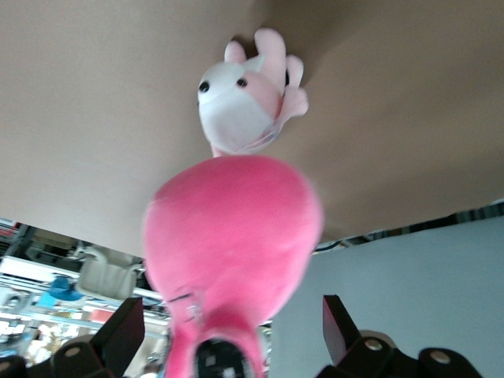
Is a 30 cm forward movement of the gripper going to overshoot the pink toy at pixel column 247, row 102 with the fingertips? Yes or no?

yes

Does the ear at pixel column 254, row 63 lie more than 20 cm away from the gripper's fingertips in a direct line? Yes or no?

yes

